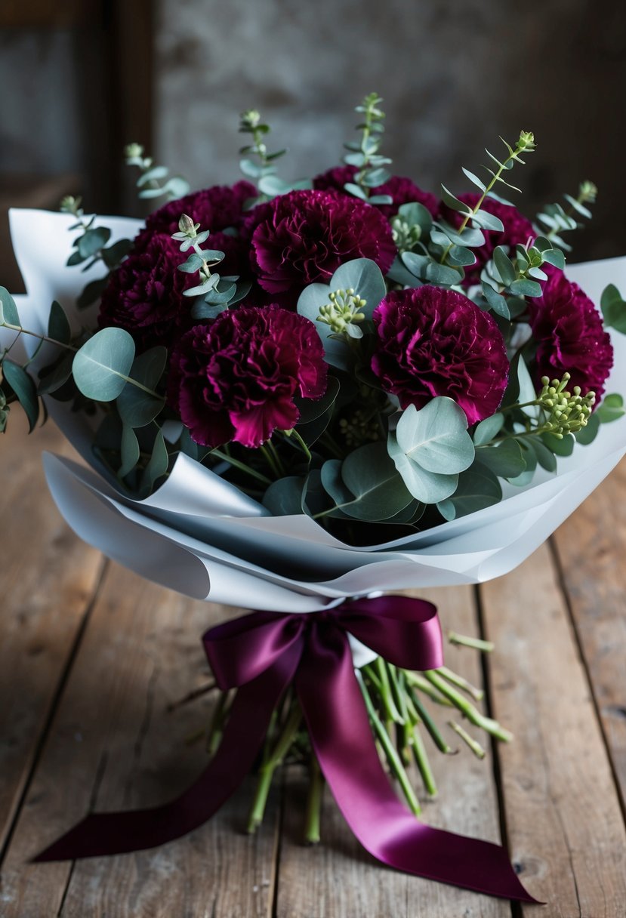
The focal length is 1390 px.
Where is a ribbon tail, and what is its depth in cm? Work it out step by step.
Location: (376, 790)
Endpoints: (297, 672), (525, 901)
Size in the image = sqrt((525 - 297)^2 + (901 - 672)^2) = 323 px
True size: about 17.3 cm
Depth = focal length * true size / size in the image = 1390 * 17.3 / 323 = 74.4 cm
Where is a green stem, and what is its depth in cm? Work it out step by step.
Location: (388, 748)
Endpoints: (356, 671), (417, 814)
Size in the image = sqrt((417 - 356)^2 + (814 - 671)^2) = 155 px
True size: about 8.7 cm
Depth = focal length * true size / size in the image = 1390 * 8.7 / 155 = 78.0 cm
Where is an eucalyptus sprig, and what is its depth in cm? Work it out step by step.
Location: (92, 249)
Endpoints: (80, 198), (101, 292)
Size in the image = sqrt((101 - 80)^2 + (292 - 198)^2) = 96 px
True size: about 5.1 cm
Depth = focal length * true size / size in the image = 1390 * 5.1 / 96 = 73.8 cm
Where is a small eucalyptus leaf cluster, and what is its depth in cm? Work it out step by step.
Location: (368, 153)
Endpoints: (368, 203), (370, 93)
Size in the image = sqrt((370 - 368)^2 + (203 - 93)^2) = 110 px
True size: about 5.8 cm
Depth = focal length * true size / size in the image = 1390 * 5.8 / 110 = 73.3 cm
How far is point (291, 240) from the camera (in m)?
0.643
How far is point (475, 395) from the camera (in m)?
0.630
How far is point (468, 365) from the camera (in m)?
0.625
